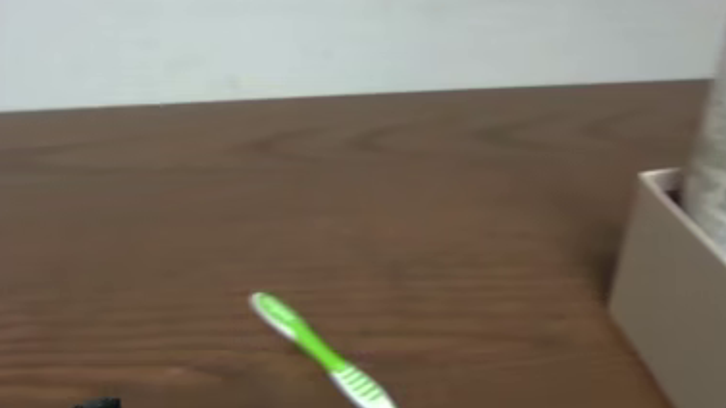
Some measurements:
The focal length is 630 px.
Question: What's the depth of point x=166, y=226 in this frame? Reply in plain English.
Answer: Point x=166, y=226 has a depth from the camera of 43 centimetres.

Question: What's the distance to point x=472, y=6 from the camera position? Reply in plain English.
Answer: The estimated depth of point x=472, y=6 from the camera is 57 centimetres.

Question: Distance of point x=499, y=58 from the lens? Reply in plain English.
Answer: The estimated depth of point x=499, y=58 from the camera is 60 centimetres.

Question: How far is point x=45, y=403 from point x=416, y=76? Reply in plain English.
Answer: The actual distance between point x=45, y=403 and point x=416, y=76 is close to 42 centimetres.

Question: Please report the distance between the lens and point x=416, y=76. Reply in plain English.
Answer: Point x=416, y=76 appears at a camera distance of 61 centimetres.

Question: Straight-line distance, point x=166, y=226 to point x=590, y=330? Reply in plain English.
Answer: Taking depth into account, point x=166, y=226 and point x=590, y=330 are 28 centimetres apart.

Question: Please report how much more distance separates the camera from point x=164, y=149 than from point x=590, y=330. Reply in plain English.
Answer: Relative to point x=590, y=330, point x=164, y=149 is further back by 19 centimetres.

